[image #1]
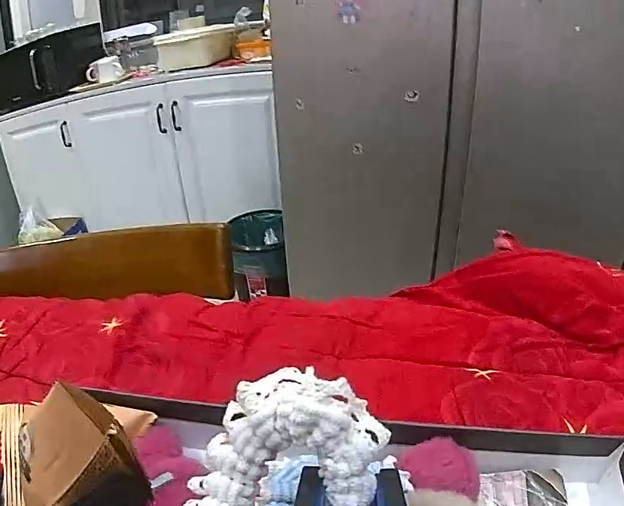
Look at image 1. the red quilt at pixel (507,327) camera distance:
0.290 metres
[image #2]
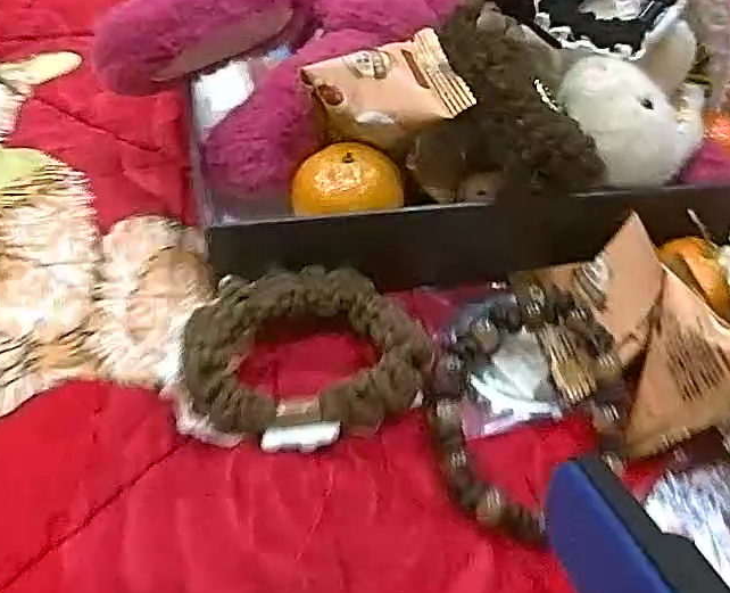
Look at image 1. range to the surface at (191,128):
1.522 metres
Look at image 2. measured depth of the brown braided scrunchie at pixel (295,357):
0.222 metres
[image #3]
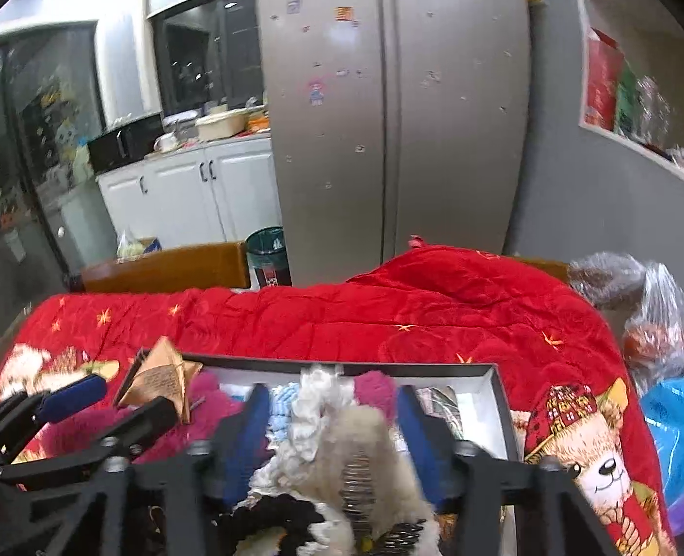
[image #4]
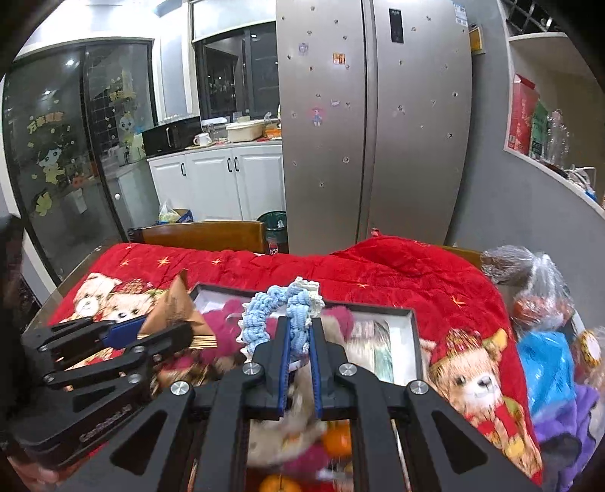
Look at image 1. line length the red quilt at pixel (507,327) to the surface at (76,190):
1.832 metres
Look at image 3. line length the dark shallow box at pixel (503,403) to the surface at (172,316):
0.349 metres
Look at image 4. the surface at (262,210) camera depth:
1.737 metres
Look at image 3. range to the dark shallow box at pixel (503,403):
0.183 metres
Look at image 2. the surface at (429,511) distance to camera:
0.190 metres
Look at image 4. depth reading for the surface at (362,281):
0.374 metres
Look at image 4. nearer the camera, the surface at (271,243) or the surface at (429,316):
the surface at (429,316)
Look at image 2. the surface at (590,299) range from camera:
0.217 metres
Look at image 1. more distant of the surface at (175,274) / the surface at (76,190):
the surface at (76,190)
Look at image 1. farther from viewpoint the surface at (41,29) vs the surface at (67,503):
the surface at (41,29)
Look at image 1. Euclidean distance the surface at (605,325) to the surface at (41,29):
2.125 metres
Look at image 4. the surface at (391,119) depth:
0.818 metres
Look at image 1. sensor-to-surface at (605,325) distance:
0.272 metres
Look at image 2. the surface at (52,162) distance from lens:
0.280 metres
